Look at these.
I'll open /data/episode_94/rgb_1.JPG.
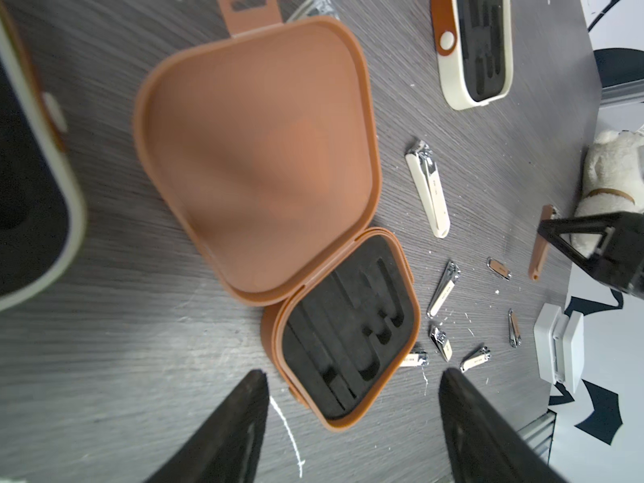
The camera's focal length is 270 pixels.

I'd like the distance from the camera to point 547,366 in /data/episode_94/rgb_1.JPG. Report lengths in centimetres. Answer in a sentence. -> In camera coordinates, point 547,366 in /data/episode_94/rgb_1.JPG has a depth of 46.4 centimeters.
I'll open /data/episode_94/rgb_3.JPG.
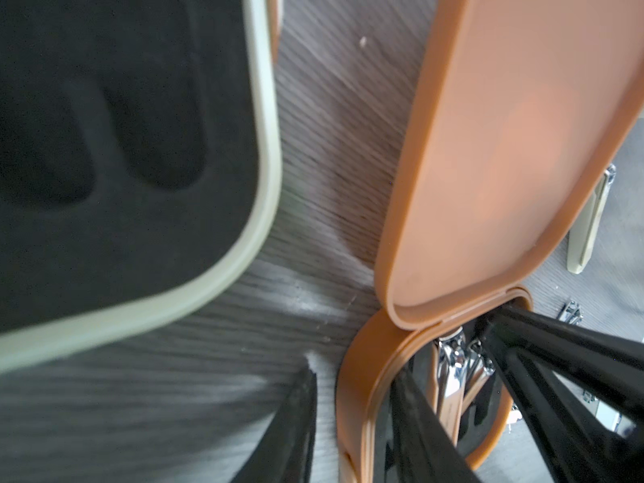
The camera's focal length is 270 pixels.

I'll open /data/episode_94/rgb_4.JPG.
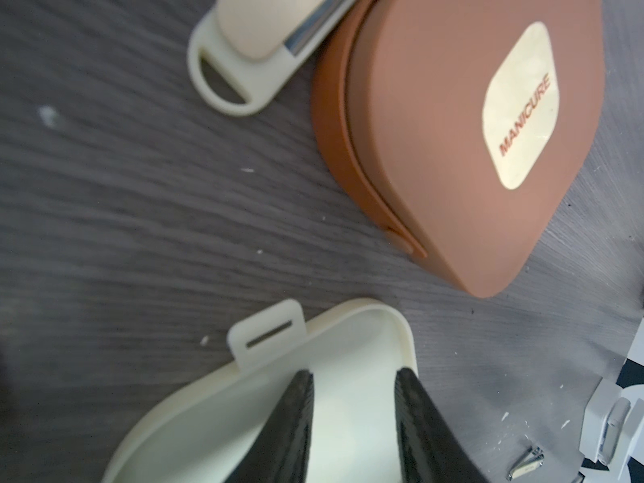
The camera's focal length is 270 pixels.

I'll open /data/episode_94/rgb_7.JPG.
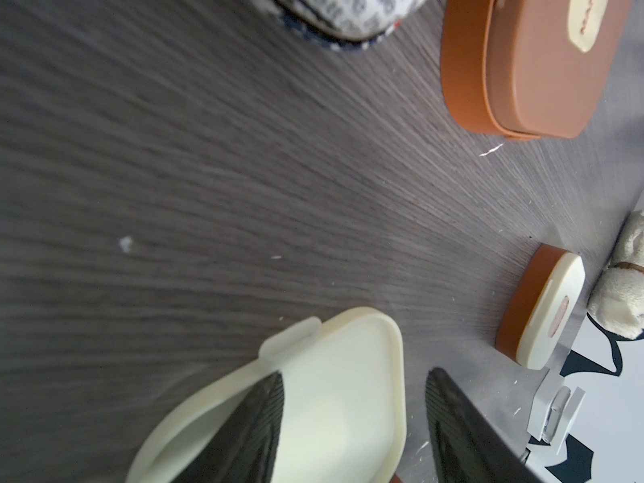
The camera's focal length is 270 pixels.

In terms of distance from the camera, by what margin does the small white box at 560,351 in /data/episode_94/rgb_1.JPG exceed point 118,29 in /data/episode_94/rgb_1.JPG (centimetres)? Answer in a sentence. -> Behind point 118,29 in /data/episode_94/rgb_1.JPG, at a greater camera distance, sits the small white box at 560,351 in /data/episode_94/rgb_1.JPG, by 32.1 centimeters.
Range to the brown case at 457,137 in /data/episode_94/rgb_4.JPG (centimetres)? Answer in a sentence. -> The brown case at 457,137 in /data/episode_94/rgb_4.JPG lies at roughly 6.7 centimeters from the camera.
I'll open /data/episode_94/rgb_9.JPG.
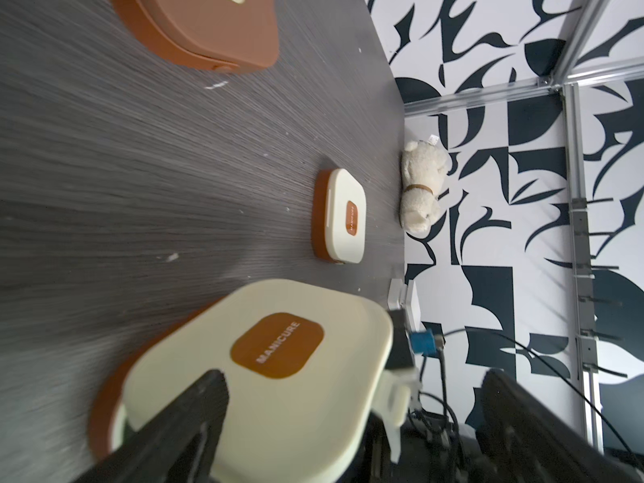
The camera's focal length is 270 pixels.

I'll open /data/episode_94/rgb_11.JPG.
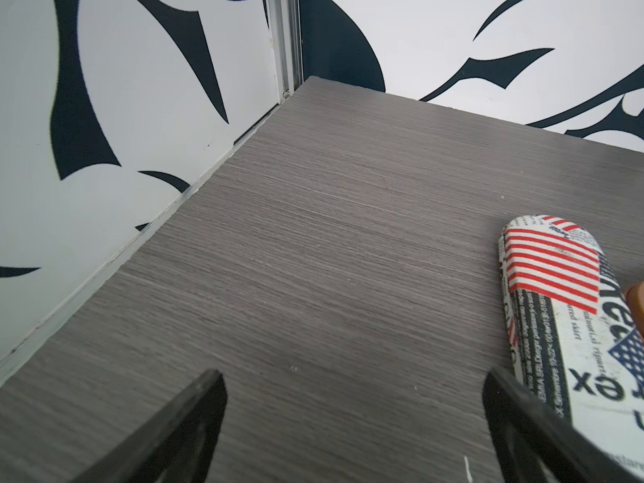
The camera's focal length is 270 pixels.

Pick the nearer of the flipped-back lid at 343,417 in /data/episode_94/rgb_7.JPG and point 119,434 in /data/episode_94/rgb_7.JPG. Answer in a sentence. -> For the flipped-back lid at 343,417 in /data/episode_94/rgb_7.JPG versus point 119,434 in /data/episode_94/rgb_7.JPG, closer to the camera is point 119,434 in /data/episode_94/rgb_7.JPG.
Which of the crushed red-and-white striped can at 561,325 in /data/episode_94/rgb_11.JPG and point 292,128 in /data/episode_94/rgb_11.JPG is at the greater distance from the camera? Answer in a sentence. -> Of the crushed red-and-white striped can at 561,325 in /data/episode_94/rgb_11.JPG and point 292,128 in /data/episode_94/rgb_11.JPG, the camera is farther from point 292,128 in /data/episode_94/rgb_11.JPG.
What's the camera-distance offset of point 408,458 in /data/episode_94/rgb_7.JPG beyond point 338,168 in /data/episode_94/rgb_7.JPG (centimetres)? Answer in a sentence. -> The range offset of point 408,458 in /data/episode_94/rgb_7.JPG beyond point 338,168 in /data/episode_94/rgb_7.JPG is 11.0 centimeters.
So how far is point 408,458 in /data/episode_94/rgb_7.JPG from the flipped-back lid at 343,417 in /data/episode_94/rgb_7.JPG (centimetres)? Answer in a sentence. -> Measured in 3D, the distance from point 408,458 in /data/episode_94/rgb_7.JPG to the flipped-back lid at 343,417 in /data/episode_94/rgb_7.JPG is 11.4 centimeters.
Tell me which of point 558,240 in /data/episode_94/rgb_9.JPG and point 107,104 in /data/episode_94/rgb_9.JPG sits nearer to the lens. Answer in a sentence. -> For point 558,240 in /data/episode_94/rgb_9.JPG versus point 107,104 in /data/episode_94/rgb_9.JPG, closer to the camera is point 107,104 in /data/episode_94/rgb_9.JPG.
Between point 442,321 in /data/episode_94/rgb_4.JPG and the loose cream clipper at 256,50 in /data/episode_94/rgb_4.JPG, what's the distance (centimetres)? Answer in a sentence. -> Between point 442,321 in /data/episode_94/rgb_4.JPG and the loose cream clipper at 256,50 in /data/episode_94/rgb_4.JPG, the distance is 13.2 centimeters.
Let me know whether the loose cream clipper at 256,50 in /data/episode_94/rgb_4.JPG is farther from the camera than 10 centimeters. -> no
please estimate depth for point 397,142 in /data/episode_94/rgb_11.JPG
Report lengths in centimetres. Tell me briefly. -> The depth at point 397,142 in /data/episode_94/rgb_11.JPG is 32.2 centimeters.
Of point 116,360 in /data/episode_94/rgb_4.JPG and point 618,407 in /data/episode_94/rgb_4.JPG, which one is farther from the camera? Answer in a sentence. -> Checking point 618,407 in /data/episode_94/rgb_4.JPG against point 116,360 in /data/episode_94/rgb_4.JPG, the farther from the camera turns out to be point 618,407 in /data/episode_94/rgb_4.JPG.
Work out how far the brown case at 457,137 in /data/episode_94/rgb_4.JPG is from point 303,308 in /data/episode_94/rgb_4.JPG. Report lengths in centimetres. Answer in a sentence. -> As the crow flies, the brown case at 457,137 in /data/episode_94/rgb_4.JPG to point 303,308 in /data/episode_94/rgb_4.JPG is 6.7 centimeters.
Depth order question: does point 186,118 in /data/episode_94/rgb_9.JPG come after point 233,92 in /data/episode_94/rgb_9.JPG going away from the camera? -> no
